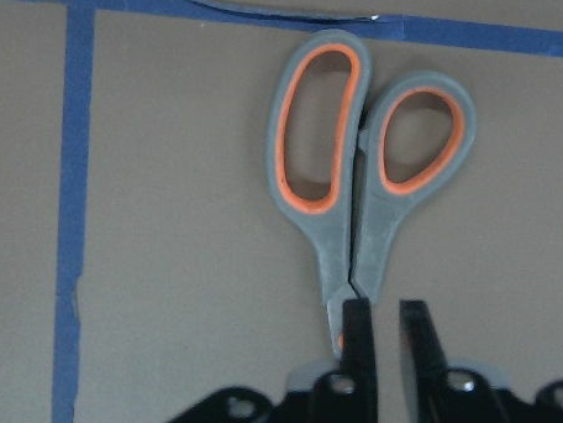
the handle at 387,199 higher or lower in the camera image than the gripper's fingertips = higher
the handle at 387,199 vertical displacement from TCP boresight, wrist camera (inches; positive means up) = 1
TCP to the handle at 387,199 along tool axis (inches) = 3
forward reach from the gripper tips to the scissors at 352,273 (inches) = 3
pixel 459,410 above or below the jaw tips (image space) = below
